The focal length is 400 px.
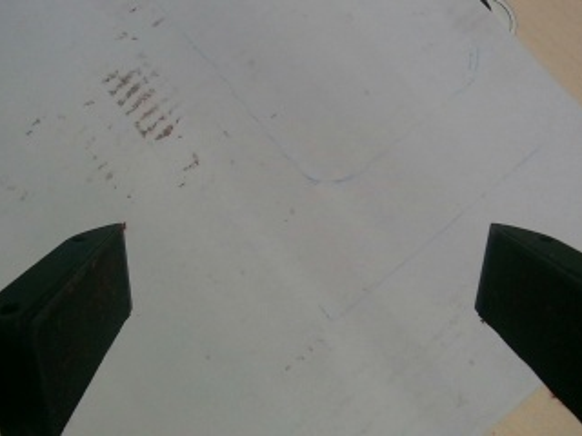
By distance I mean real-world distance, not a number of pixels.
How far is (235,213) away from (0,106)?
0.691 feet

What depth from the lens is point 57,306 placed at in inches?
2.49

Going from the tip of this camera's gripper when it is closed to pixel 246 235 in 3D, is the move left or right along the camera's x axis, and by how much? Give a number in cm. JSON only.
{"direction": "left", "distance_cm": 3.5}

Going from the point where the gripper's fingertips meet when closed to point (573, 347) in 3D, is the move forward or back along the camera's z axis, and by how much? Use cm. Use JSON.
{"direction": "back", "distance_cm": 3.9}

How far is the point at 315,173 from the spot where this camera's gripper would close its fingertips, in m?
0.193

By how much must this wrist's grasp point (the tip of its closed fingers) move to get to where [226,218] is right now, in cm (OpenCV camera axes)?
(-5.0, -0.6, 18.1)

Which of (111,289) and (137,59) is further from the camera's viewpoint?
(137,59)

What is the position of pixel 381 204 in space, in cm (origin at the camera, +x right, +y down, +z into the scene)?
(6.6, -1.0, 29.9)

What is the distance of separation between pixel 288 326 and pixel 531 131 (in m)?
0.236

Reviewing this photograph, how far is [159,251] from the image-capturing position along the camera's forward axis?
0.945ft

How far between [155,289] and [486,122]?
28.0 centimetres

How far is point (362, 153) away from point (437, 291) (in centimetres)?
11.4

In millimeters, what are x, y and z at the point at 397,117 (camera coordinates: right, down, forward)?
(81, -78, 310)

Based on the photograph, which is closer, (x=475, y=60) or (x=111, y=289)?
(x=111, y=289)

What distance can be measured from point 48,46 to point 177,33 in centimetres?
10.7

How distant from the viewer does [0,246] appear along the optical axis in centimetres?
28.5

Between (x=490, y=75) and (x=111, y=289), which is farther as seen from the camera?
(x=490, y=75)

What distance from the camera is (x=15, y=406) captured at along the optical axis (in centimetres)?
5.9

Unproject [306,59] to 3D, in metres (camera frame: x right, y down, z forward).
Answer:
(0.012, -0.127, 0.315)

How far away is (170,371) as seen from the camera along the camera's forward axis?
27.5 cm

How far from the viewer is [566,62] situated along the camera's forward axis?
1.090ft

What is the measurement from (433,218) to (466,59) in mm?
133

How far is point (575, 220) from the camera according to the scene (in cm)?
30.1

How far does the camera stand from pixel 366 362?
0.280m

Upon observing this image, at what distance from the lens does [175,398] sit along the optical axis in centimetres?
27.3
